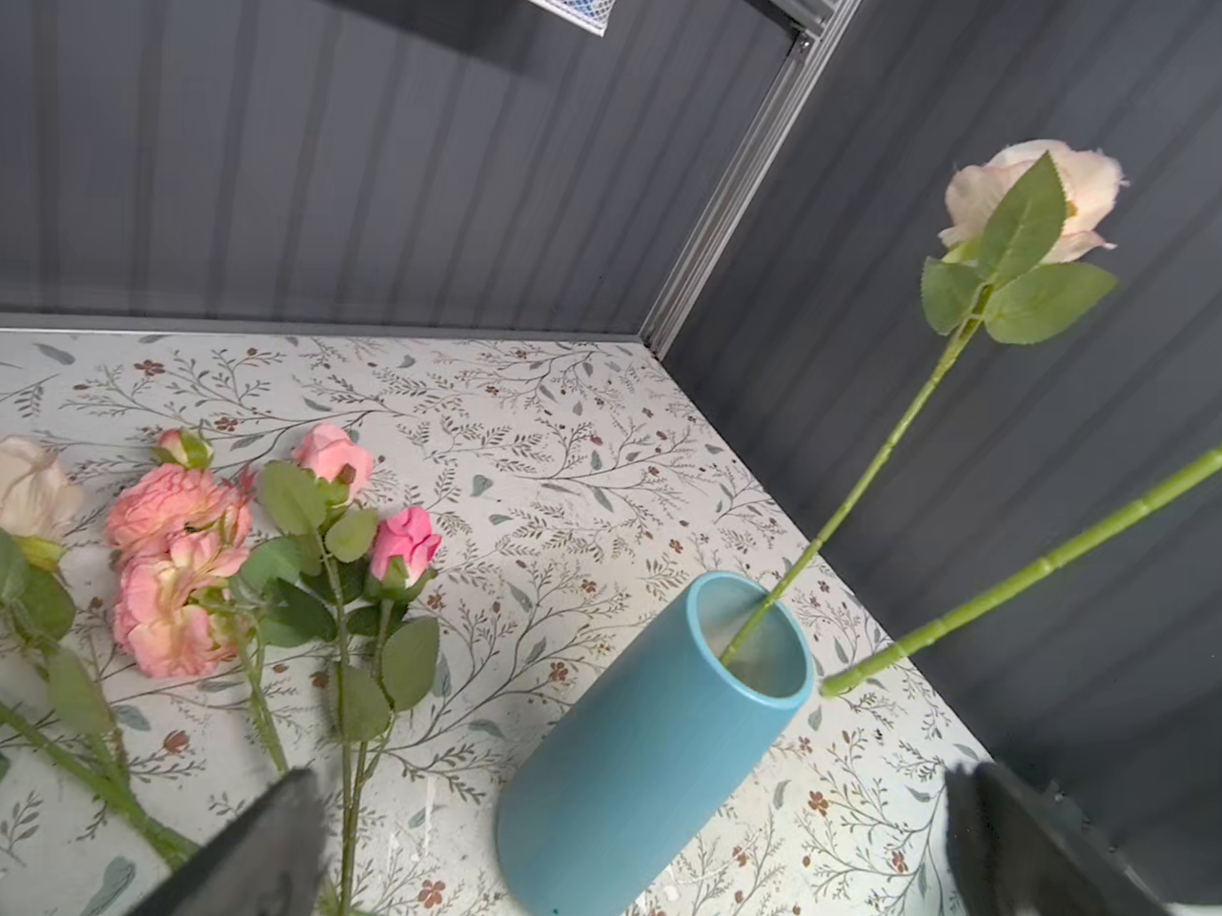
[request] Which way in the image should the blue vase at (x=668, y=730) be dragged so it ends up nearer the green flower stem at (x=967, y=329), right or left?
[reply] right
[request] From the middle of the image, which direction, right or left, should a sideways sweep go so that it meets the green flower stem at (x=967, y=329) on its way to the border?
[reply] right
